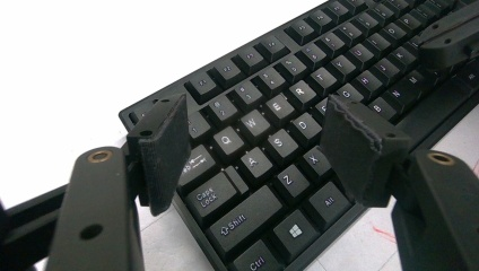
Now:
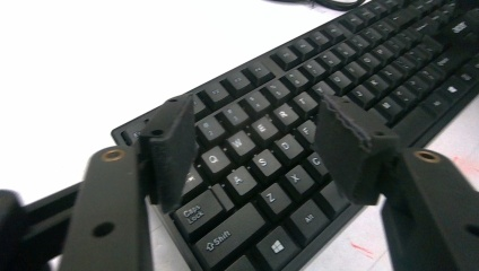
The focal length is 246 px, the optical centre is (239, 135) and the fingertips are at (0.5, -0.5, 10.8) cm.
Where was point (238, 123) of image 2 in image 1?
[252, 102]
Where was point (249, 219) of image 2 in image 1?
[265, 203]
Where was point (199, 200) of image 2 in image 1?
[212, 183]
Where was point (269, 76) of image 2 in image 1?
[284, 51]
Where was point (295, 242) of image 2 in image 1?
[314, 226]
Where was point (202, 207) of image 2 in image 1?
[215, 190]
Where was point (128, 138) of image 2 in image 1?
[136, 119]
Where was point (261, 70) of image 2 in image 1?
[275, 45]
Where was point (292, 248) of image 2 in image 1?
[311, 233]
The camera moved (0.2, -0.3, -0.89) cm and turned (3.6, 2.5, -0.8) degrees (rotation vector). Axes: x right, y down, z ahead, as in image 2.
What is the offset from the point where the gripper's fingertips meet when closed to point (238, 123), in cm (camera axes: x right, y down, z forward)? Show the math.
In image 1: (252, 102)
Lens distortion: small
Corrected for the turn = (252, 102) rotated by (-3.6, -2.5, 0.8) degrees = (242, 118)
Parallax in y = 118 - 123 = -5 px, too small to triangulate
Estimated depth ≈ 15.8 cm
Right of the camera = (x - centre x) * depth / focal length = (238 - 239) * 15.8 / 246 = -0.1 cm
Down from the camera = (y - centre y) * depth / focal length = (123 - 135) * 15.8 / 246 = -0.8 cm
From the fingertips = (right, down, depth) - fingertips = (-0.1, -0.8, 15.8) - (0.5, -0.5, 10.8) = (-0.6, -0.3, 5.0) cm
Is that point where the fingertips would close? no
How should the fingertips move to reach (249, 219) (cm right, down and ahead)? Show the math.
In image 1: (265, 203)
Lens distortion: small
Corrected for the turn = (265, 203) rotated by (-3.6, -2.5, 0.8) degrees = (254, 220)
Parallax in x = 254 - 249 = 5 px, too small to triangulate
Estimated depth ≈ 13.0 cm
Right of the camera = (x - centre x) * depth / focal length = (249 - 239) * 13.0 / 246 = 0.5 cm
Down from the camera = (y - centre y) * depth / focal length = (219 - 135) * 13.0 / 246 = 4.4 cm
From the fingertips = (right, down, depth) - fingertips = (0.5, 4.4, 13.0) - (0.5, -0.5, 10.8) = (0.0, 4.9, 2.2) cm
Is that point where the fingertips would close? no
